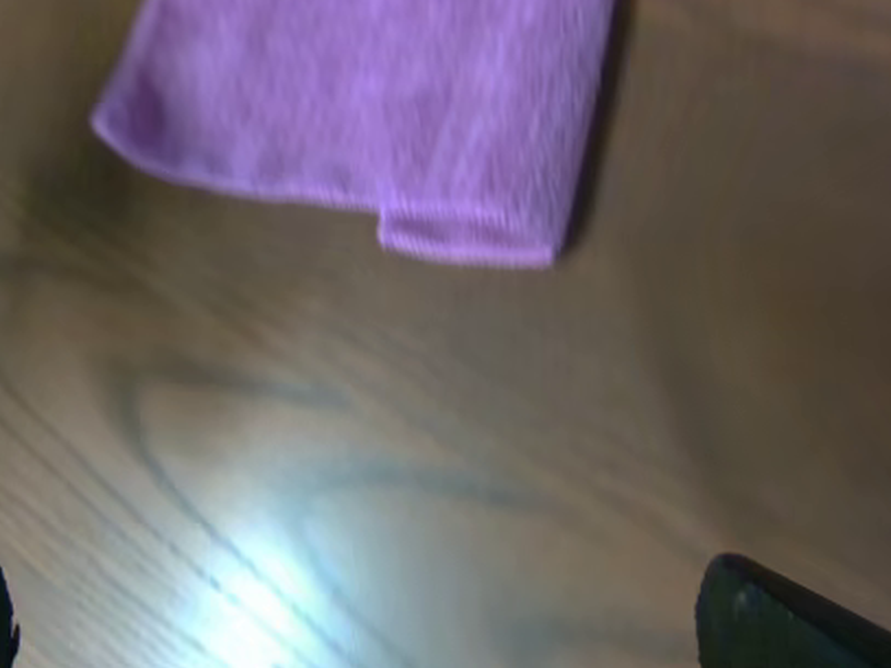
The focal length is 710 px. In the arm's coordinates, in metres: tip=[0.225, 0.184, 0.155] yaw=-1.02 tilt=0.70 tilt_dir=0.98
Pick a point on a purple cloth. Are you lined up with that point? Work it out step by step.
Purple cloth: at (377, 86)
Going straight down, the gripper lands at: (502, 542)
Gap right in the picture ≈ -0.043 m
Gap up in the picture ≈ 0.181 m
Picture right, in the arm's axes = (cos(yaw), sin(yaw)) = (cos(-1.02), sin(-1.02)) = (0.523, -0.852)
Picture up, in the arm's axes = (-sin(yaw), cos(yaw)) = (0.852, 0.523)
Move = gap right × picture right + gap up × picture up = -0.043 × (0.523, -0.852) + 0.181 × (0.852, 0.523) = (0.132, 0.131) m
Goal = tip + move = (0.225, 0.184) + (0.132, 0.131) = (0.357, 0.315) m
Length of the move = √(0.132² + 0.131²) = 0.186 m
Lined up (within 0.02 m)? 0.186 ≥ 0.02, so no
